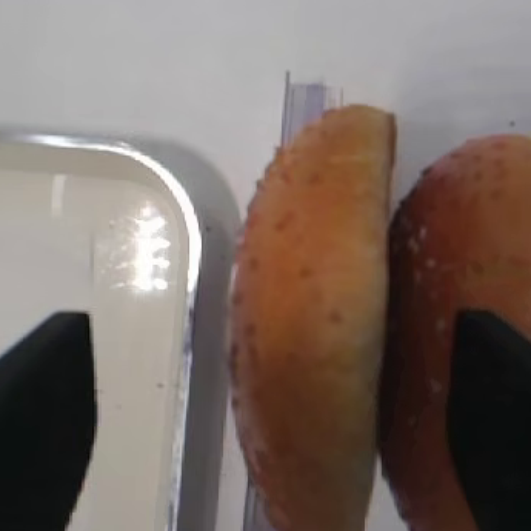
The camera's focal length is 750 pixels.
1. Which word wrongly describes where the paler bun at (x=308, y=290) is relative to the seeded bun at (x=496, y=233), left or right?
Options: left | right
right
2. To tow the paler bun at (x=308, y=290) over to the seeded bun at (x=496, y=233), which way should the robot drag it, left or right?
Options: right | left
right
